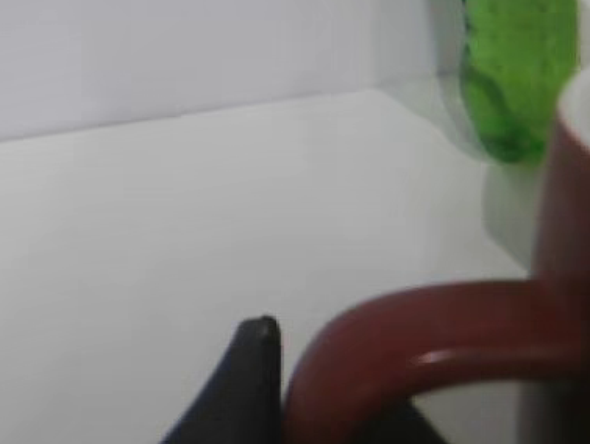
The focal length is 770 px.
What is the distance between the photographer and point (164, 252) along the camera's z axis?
290mm

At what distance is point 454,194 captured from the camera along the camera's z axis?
0.29 metres

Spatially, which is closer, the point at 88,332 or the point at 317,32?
the point at 88,332

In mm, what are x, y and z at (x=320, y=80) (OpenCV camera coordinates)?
(13, -70, 379)

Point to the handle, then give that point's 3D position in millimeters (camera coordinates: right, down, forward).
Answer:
(406, 335), at (12, 12, 82)

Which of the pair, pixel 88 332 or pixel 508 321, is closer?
pixel 508 321

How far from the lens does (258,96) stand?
384 mm

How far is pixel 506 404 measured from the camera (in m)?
0.21

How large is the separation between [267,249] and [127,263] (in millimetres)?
54

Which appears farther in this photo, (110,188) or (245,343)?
(110,188)

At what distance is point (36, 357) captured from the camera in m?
0.25

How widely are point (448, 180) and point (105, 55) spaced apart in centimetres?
18.2

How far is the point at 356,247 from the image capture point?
0.27m

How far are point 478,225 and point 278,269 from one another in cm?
7.2

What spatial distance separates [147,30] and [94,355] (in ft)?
0.58

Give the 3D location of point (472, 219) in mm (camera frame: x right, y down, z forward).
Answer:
(63, -1, 274)

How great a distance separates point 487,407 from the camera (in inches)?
8.13

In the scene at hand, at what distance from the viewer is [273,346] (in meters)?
0.11
